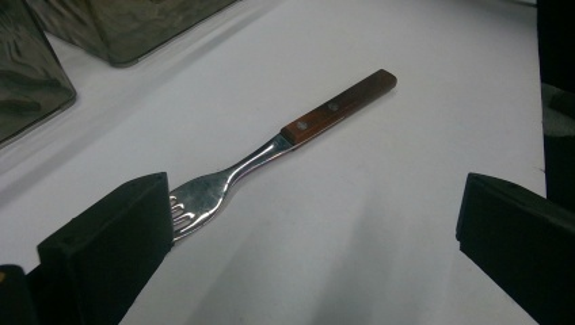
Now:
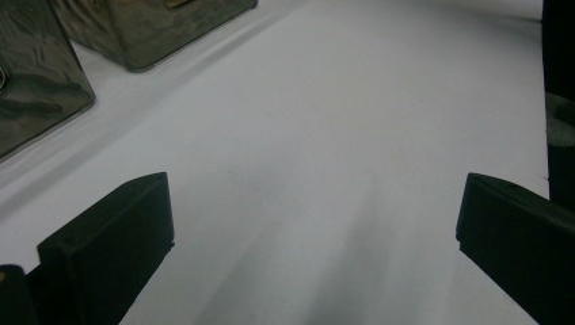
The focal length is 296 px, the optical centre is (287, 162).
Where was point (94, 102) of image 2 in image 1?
[75, 99]
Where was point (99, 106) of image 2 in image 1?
[81, 103]
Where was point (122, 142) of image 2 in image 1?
[106, 141]
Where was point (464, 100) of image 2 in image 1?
[459, 92]
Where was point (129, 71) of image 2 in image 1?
[112, 66]
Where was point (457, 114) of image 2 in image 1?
[452, 106]
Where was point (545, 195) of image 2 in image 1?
[543, 190]
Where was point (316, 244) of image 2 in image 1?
[308, 243]
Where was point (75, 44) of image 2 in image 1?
[54, 38]
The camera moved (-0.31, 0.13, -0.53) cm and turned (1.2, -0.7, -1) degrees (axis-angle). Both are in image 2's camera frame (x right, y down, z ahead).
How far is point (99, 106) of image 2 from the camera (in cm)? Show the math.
Match in image 1: (81, 103)
Lens distortion: small
Corrected for the turn = (81, 103) rotated by (-1.2, 0.7, 1) degrees = (88, 106)
Shift in x = 88 - 99 = -11 px
Pixels from centre = 88 - 287 = -199 px
Depth = (focal length × move right - pixels from centre × move ahead) / shift = (296 × (-0.31) - (-199) × (-0.53)) / (-11) = (-91.76 - 105.47) / (-11) = -197.23 / (-11) = 17.9 cm
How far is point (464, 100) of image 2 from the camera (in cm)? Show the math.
Match in image 1: (459, 92)
Lens distortion: small
Corrected for the turn = (459, 92) rotated by (-1.2, 0.7, 1) degrees = (464, 101)
Shift in y = 101 - 100 = 1 px, too small to triangulate
Depth ≈ 22.5 cm
